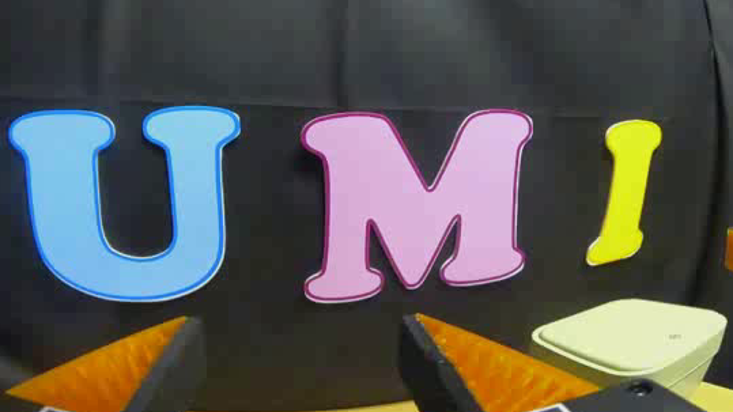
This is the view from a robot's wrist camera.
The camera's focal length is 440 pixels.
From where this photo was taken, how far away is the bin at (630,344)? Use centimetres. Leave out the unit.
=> 38.7
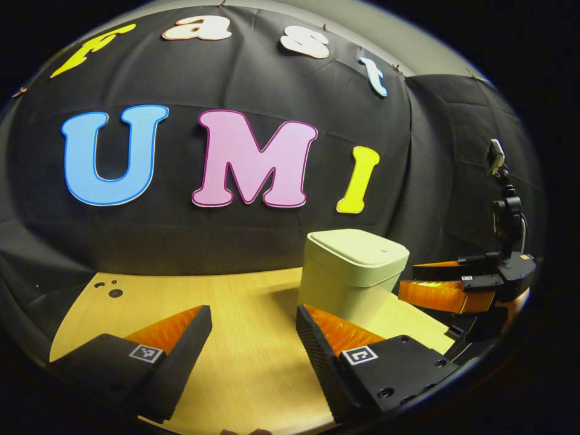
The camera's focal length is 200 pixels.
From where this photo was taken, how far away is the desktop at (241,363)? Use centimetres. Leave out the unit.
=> 28.7
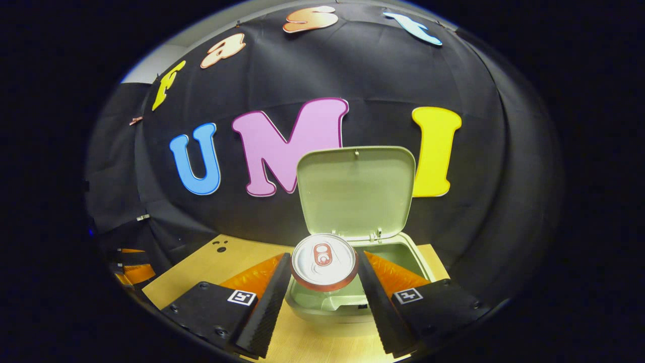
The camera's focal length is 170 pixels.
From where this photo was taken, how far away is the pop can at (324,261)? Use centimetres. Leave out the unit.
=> 10.9
